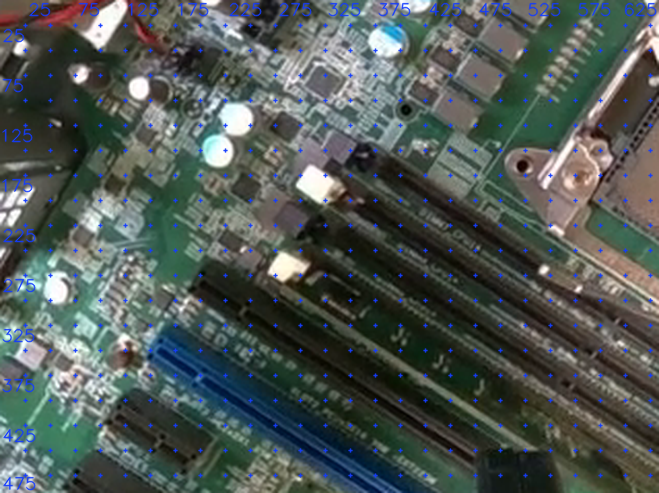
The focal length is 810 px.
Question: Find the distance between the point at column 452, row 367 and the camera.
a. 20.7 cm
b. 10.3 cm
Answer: a

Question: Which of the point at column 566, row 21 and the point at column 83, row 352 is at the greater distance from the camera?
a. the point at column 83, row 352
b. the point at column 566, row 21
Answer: a

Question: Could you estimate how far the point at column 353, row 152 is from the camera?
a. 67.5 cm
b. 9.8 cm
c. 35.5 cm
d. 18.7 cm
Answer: d

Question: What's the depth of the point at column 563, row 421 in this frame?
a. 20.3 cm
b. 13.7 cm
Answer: a

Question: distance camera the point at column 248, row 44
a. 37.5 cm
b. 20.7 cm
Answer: b

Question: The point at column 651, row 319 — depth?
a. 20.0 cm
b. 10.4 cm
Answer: a

